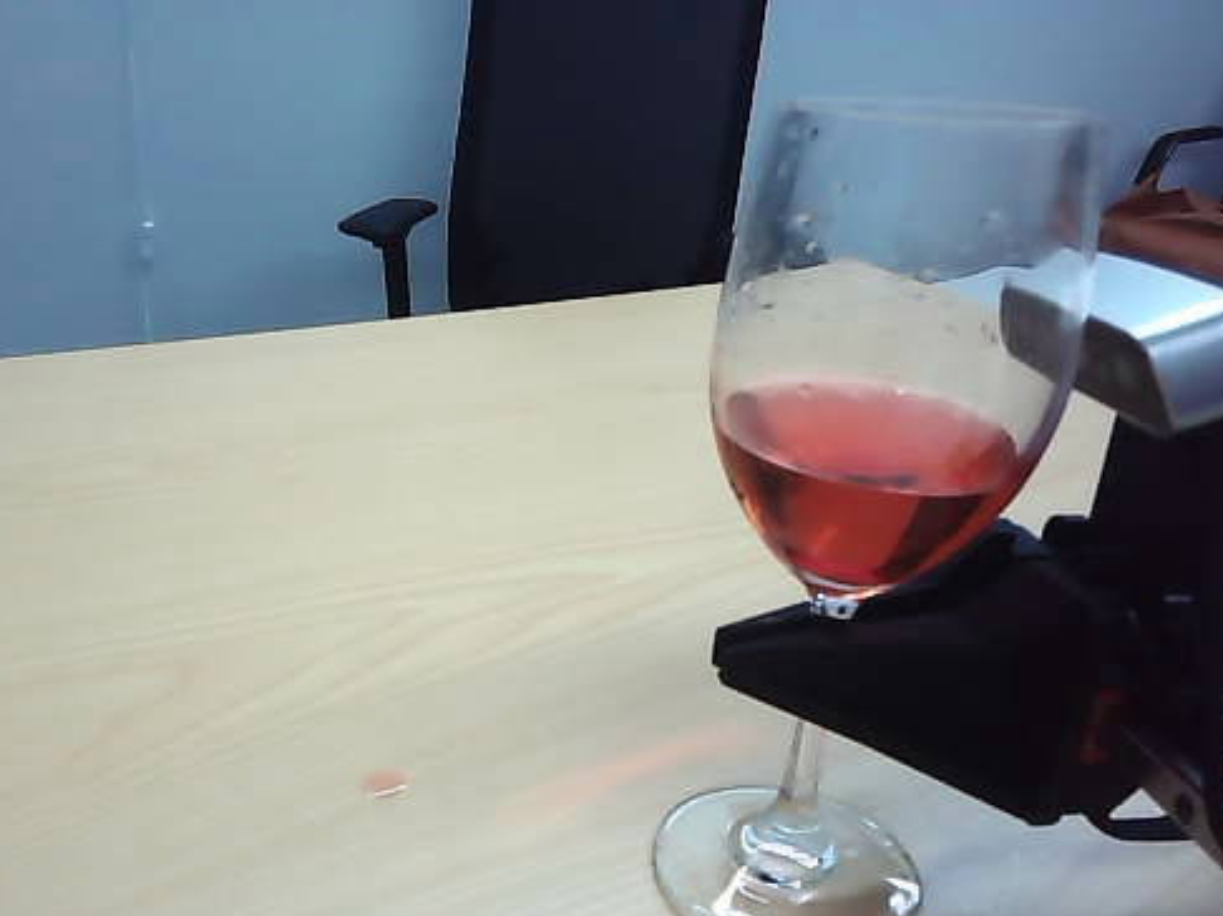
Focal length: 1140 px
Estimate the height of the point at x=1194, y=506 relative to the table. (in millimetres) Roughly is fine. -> 129 mm.
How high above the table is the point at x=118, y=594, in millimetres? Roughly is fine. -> 0 mm.
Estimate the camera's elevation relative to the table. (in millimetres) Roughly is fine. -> 231 mm.
